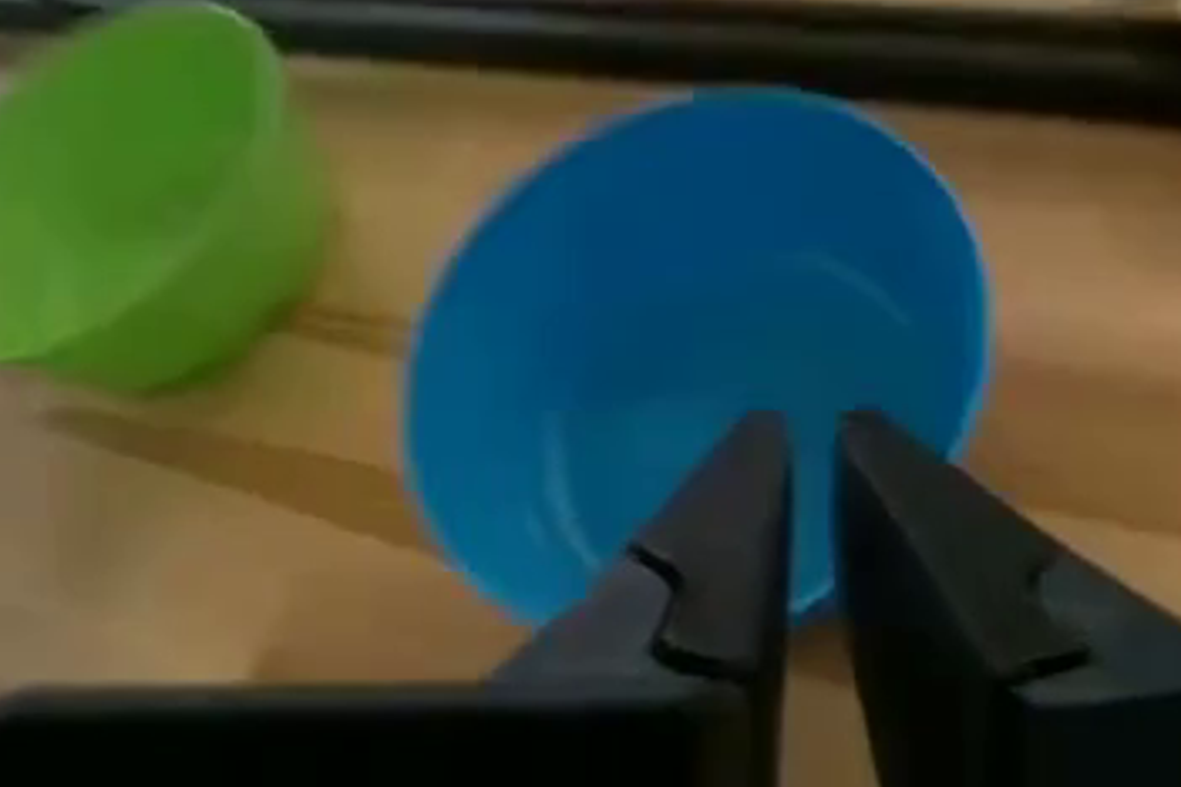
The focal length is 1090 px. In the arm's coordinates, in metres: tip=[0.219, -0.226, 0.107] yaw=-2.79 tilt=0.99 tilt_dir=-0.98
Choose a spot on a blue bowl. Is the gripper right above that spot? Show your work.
Blue bowl: at (694, 331)
Spot straight below the gripper: (990, 708)
Error right in the picture ≈ -0.054 m
Error up in the picture ≈ 0.084 m
Picture right, in the arm's axes = (cos(yaw), sin(yaw)) = (cos(-2.79), sin(-2.79)) = (-0.939, -0.344)
Picture up, in the arm's axes = (-sin(yaw), cos(yaw)) = (0.344, -0.939)
Move = error right × picture right + error up × picture up = -0.054 × (-0.939, -0.344) + 0.084 × (0.344, -0.939) = (0.080, -0.060) m
New position = tip + move = (0.219, -0.226) + (0.080, -0.060) = (0.299, -0.286) m
Distance to move = √(0.080² + (-0.060)²) = 0.100 m
Lined up (within 0.02 m)? 0.100 ≥ 0.02, so no
